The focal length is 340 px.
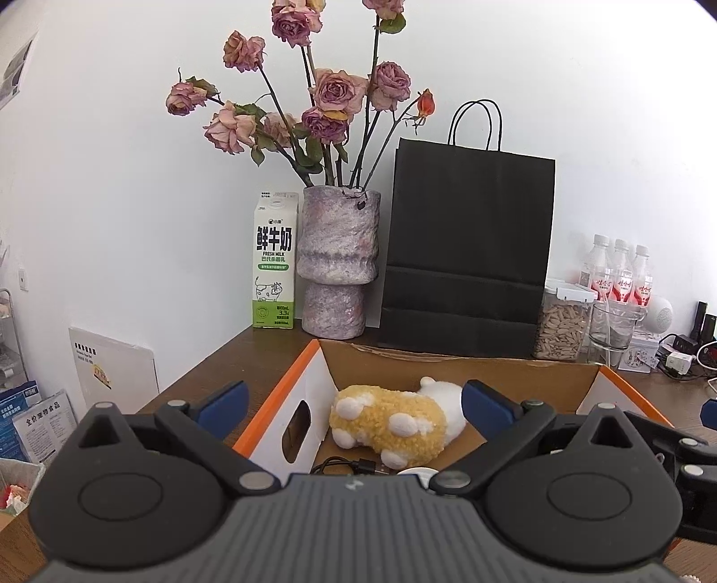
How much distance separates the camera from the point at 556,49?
0.456 m

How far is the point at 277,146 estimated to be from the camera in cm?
45.6

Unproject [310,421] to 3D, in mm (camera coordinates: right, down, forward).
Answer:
(-37, 101, 264)

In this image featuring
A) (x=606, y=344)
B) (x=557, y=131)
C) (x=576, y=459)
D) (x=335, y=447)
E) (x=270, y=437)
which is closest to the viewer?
(x=576, y=459)

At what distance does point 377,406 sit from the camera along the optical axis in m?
0.261

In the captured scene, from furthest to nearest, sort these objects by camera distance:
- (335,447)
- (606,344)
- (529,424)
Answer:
1. (606,344)
2. (335,447)
3. (529,424)

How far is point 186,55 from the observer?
0.569m

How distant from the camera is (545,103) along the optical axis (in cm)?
49.5

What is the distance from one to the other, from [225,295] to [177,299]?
13.9cm

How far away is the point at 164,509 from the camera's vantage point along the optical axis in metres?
0.044

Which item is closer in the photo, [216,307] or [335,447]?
[335,447]

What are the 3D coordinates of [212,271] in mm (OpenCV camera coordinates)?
(-308, -62, 671)

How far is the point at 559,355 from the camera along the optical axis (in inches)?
19.54

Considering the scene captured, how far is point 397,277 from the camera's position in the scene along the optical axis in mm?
503

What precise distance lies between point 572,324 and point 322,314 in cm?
42.4

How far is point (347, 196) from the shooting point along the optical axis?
47.5 cm

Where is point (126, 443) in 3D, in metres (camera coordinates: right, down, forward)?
(-0.056, 0.035, 0.062)

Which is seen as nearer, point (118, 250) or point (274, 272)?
point (274, 272)

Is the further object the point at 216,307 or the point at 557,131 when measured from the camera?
the point at 216,307

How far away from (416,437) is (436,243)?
1.069 ft

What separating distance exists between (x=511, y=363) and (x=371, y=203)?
0.315m

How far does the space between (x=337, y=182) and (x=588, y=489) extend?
501 millimetres

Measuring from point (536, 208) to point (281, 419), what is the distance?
1.486 feet
